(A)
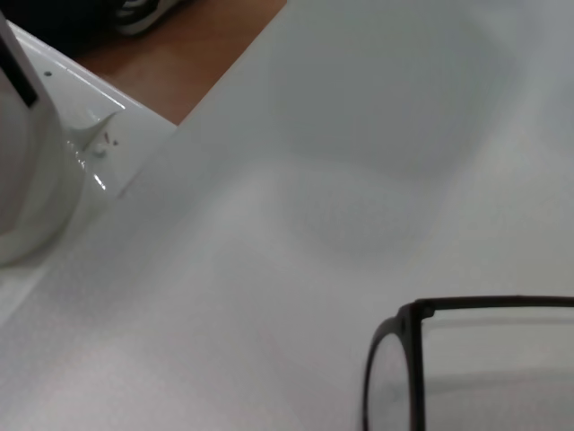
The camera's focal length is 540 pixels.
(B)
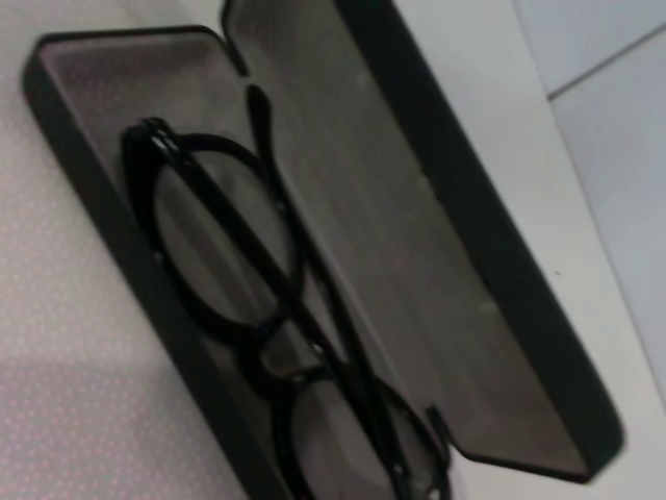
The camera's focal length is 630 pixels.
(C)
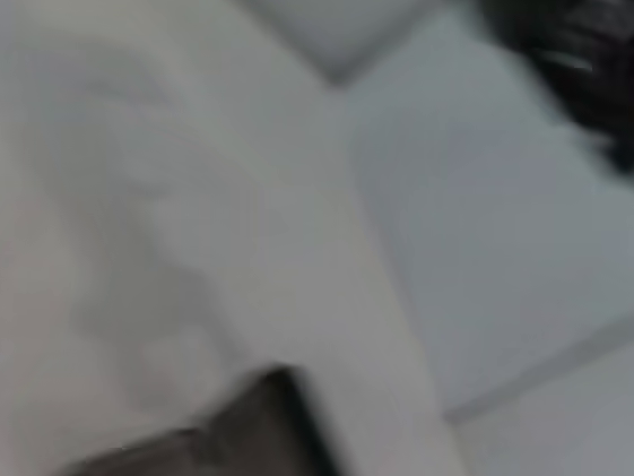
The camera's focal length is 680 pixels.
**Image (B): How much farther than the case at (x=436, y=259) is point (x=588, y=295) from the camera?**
The range offset of point (x=588, y=295) beyond the case at (x=436, y=259) is 220 mm.

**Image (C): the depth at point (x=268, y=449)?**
Measured from the camera, point (x=268, y=449) is 247 mm away.

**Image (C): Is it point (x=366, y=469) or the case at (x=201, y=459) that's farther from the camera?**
Of the two, point (x=366, y=469) and the case at (x=201, y=459), the farther is point (x=366, y=469).

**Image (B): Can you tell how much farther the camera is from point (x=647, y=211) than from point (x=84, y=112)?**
Point (x=647, y=211) sits deeper in the scene than point (x=84, y=112), by 221 mm.

